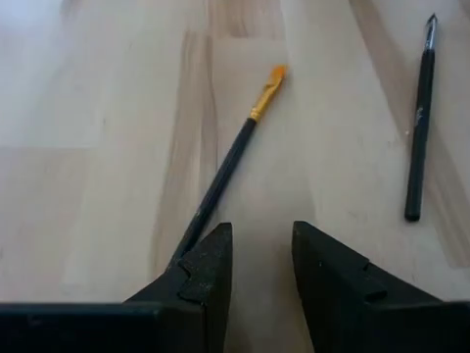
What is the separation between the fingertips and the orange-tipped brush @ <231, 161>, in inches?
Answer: Approximately 1.4 inches.
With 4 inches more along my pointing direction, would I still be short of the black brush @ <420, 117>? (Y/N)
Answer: N
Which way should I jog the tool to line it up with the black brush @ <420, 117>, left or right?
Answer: Looks like right.
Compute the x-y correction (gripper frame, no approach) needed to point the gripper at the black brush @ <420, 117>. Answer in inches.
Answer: It's 2.9 inches to the right and 1.3 inches up in the gripper's frame.
